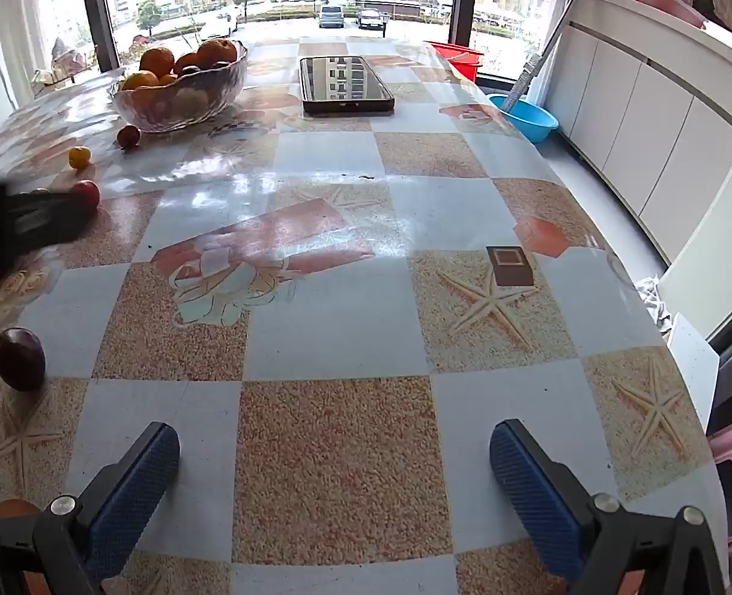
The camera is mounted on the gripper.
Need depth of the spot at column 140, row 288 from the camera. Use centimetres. 14.4 centimetres, roughly.
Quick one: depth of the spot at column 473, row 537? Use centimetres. Looks like 9.2 centimetres.
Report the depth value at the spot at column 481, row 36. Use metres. 1.596 metres.
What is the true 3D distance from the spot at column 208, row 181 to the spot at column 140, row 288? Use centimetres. Estimated: 8.6 centimetres.
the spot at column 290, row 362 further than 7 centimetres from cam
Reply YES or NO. YES.
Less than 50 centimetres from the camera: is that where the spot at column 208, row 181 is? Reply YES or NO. YES.
